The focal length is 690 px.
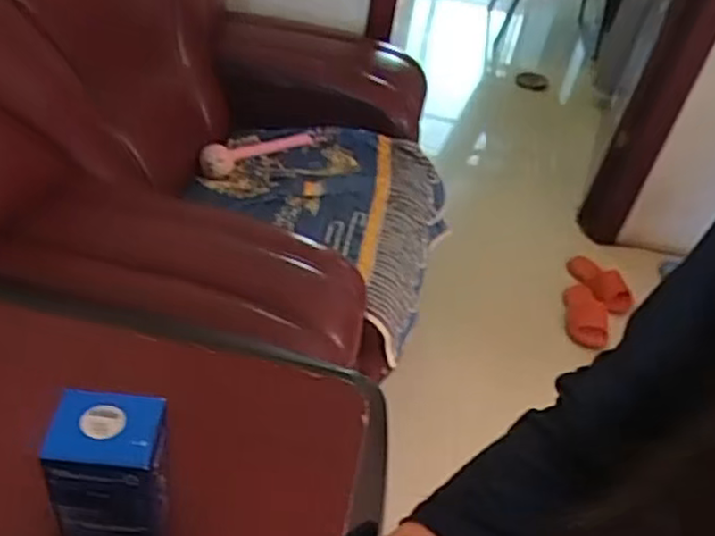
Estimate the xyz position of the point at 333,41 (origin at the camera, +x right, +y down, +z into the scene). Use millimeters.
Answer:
(-78, -631, 2032)

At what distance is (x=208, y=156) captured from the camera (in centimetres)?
173.0

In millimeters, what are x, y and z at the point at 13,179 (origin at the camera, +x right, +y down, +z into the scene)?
(-575, -148, 1118)

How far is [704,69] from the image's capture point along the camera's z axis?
6.973 feet

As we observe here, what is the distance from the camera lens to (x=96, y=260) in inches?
43.61

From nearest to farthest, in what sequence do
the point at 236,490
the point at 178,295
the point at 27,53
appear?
the point at 236,490 < the point at 178,295 < the point at 27,53

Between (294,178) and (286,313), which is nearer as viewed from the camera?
(286,313)

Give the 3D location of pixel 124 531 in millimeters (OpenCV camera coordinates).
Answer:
(-189, 214, 526)

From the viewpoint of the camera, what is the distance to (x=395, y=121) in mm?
1886

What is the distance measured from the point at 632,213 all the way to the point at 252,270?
1.724 metres

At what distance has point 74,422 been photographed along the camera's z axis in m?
0.494

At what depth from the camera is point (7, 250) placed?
3.585 ft

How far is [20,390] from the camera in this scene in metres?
0.705

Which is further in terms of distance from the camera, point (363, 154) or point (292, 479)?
point (363, 154)

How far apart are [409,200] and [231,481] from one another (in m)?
1.077

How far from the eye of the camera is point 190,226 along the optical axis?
1.198 meters

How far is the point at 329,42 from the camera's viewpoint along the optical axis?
78.99 inches

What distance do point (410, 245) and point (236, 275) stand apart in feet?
1.841

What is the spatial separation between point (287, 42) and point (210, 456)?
143.6 cm

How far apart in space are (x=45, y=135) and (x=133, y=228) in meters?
0.294

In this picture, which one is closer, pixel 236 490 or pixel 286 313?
pixel 236 490

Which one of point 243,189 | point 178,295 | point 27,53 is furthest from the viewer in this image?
point 243,189

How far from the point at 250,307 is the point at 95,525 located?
615 millimetres
